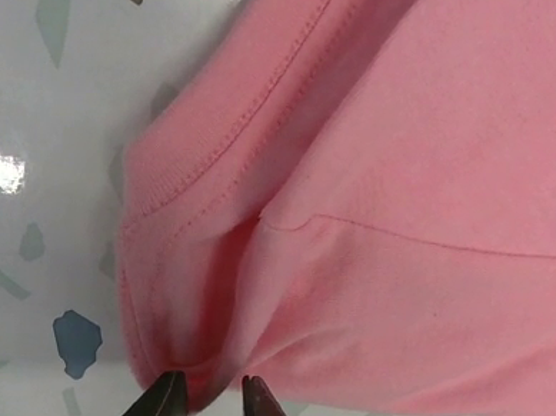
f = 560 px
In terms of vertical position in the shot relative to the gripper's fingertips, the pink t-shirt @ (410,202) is further up.
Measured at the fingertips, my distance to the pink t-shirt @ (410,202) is 71 mm.
